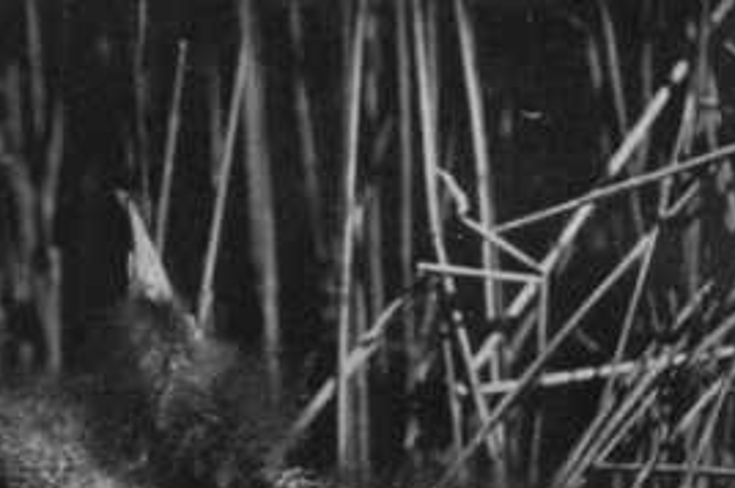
Operator: What's the camera's distance to the broken reed stalk located at (220, 190)? Tell me briefly.
Robot: Roughly 46.1 in from the viewpoint.
Operator: In the real world, how wide is the broken reed stalk located at (220, 190)? Tell me briefly.
Robot: About 0.2 in.
